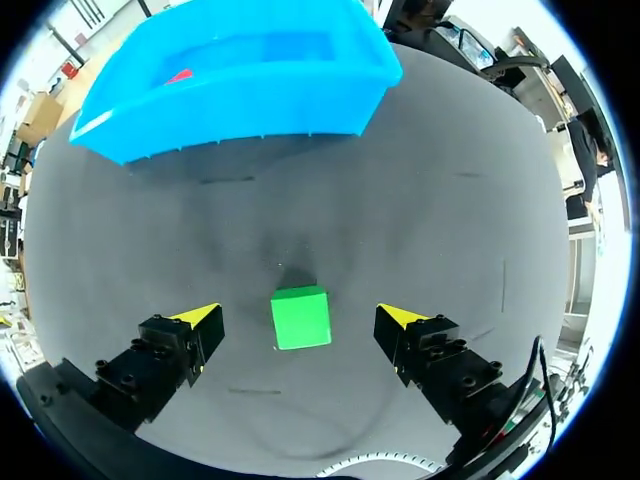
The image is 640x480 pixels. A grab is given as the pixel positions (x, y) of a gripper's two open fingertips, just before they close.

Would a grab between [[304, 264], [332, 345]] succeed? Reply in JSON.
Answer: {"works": true}

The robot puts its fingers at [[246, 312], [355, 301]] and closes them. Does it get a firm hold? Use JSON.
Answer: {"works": true}

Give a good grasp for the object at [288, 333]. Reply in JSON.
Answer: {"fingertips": [[260, 316], [342, 305]]}

